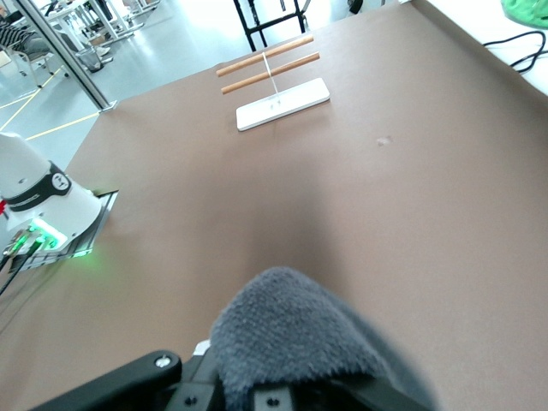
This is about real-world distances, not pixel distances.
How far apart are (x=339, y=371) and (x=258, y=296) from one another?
0.035 m

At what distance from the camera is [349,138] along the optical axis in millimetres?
677

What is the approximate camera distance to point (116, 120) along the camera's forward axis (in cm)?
114.2

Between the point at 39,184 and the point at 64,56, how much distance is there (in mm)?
654

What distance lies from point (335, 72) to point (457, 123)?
0.384 m

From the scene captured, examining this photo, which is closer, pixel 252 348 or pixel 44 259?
pixel 252 348

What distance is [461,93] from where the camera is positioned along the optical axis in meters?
0.659

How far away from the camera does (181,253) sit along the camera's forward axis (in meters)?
0.607

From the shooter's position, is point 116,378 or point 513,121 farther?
point 513,121

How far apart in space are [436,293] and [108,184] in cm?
79.7

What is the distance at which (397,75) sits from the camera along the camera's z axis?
2.544 feet

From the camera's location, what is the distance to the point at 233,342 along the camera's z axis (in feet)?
0.343

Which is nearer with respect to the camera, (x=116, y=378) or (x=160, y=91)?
(x=116, y=378)

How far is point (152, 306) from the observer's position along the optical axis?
0.544 meters

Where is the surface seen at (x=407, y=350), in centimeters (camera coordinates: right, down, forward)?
(15.3, 16.8, 38.4)

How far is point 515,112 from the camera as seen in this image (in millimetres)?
579

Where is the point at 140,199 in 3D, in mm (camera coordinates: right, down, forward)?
(-313, -16, 764)

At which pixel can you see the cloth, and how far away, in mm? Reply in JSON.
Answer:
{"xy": [291, 338], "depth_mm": 103}
